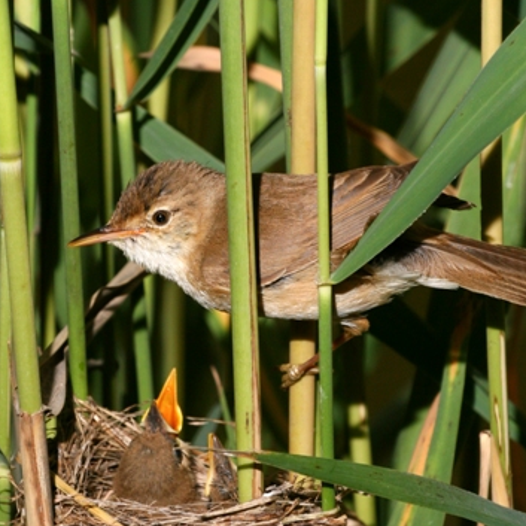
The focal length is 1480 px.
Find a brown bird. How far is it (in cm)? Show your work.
Position in the image: (155, 467)
Opposite edges: (152, 403), (161, 505)
Size in pixels = sqrt((161 - 152)^2 + (505 - 403)^2) = 102 px
Actual size: about 2.7 cm
Distance from the camera = focal length * actual size / size in pixels = 1480 * 2.7 / 102 = 39.2 cm
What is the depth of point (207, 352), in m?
0.418
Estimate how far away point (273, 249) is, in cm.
37.0
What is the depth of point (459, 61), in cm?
35.0
